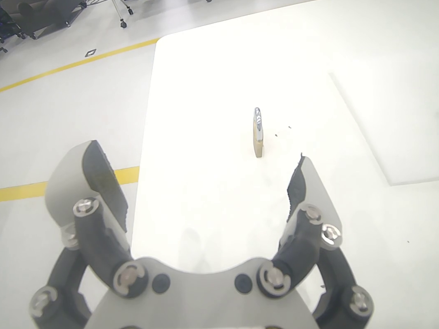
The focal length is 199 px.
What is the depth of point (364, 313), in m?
0.062
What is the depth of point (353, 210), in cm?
20.6
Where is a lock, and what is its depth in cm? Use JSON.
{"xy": [258, 132], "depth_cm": 22.8}
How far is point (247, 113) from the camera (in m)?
0.306
